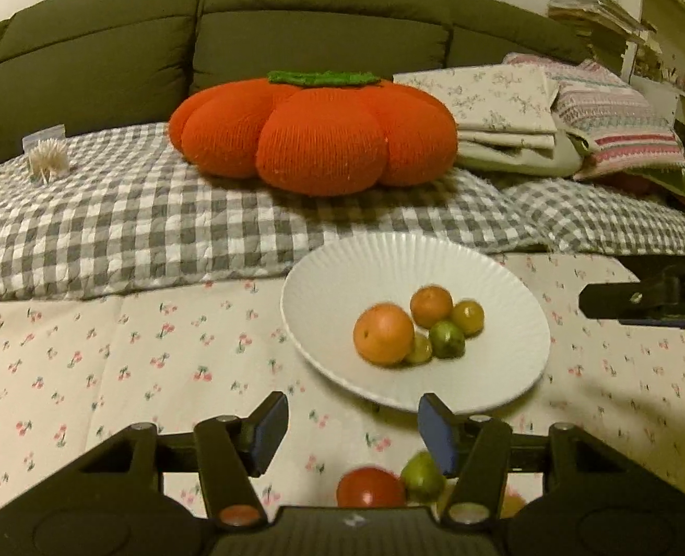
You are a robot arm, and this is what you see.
Q1. Which is farther from the spot the photo was taken from, the point at (51, 150) or the point at (542, 148)?
A1. point at (542, 148)

Q2. Estimate how far from the lens the point at (117, 117) is. I need it in centimetres.
A2. 68

Q3. What's the straight distance from the point at (462, 495) over to the point at (644, 169)? I need it in centimetres.
A3. 79

Q4. Let me check the distance from the point at (542, 148) to the point at (117, 117). I need it in centimetres.
A4. 82

Q5. How distant is the point at (326, 100) from the point at (145, 133)? I need it in centimetres.
A5. 45

Q6. the camera and the point at (462, 495) less than 3 cm apart? Write 1 for yes and 0 for no.
A6. 0

Q7. Work out how far the point at (644, 169) is from the camera's viewpoint. I need it in centimetres.
A7. 56

